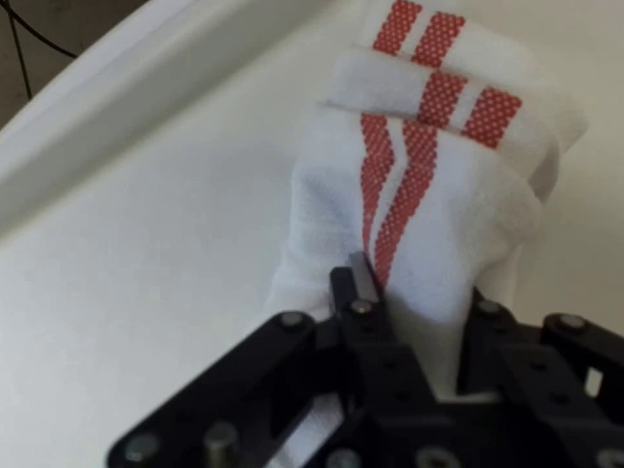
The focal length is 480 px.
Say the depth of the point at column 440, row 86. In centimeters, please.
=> 14.6 cm.
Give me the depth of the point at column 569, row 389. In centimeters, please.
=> 9.3 cm.
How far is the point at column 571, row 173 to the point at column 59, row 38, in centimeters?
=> 134.6 cm.
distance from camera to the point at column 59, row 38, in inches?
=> 47.3 in.
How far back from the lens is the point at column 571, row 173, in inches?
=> 7.0 in.
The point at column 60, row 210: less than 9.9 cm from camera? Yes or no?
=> No.
